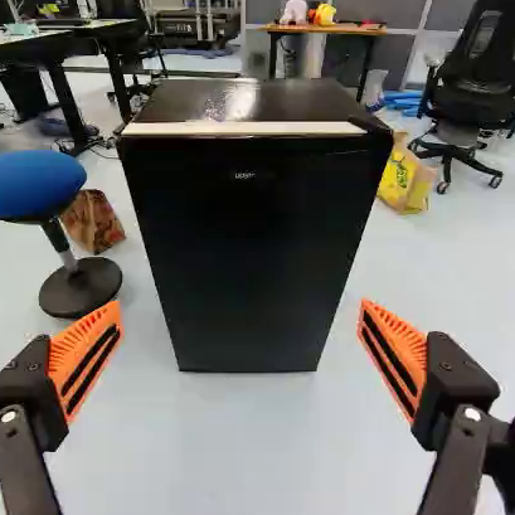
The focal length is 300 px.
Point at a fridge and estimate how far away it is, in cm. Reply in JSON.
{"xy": [251, 244], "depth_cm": 62.4}
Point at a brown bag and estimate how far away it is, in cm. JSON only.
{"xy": [93, 223], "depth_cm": 134.2}
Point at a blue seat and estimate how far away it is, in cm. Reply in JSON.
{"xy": [24, 183], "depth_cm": 78.1}
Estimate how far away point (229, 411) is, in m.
0.90
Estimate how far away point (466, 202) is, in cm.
176.8
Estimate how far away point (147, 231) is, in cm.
60.3
